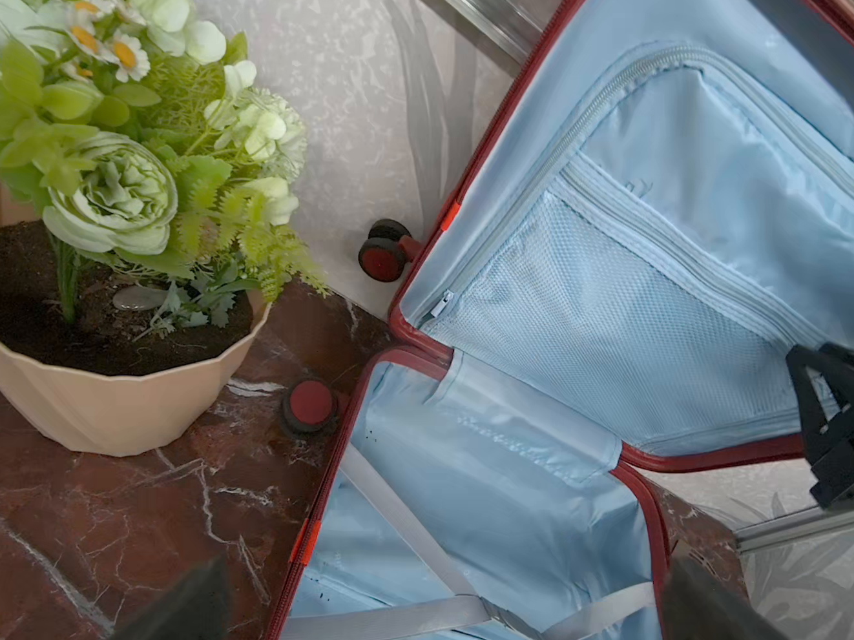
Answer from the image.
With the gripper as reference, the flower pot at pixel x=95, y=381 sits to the left.
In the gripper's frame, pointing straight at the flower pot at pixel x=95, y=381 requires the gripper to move down.
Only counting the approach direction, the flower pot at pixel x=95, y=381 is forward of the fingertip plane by 15.2 centimeters.
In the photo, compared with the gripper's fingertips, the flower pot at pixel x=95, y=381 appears higher.
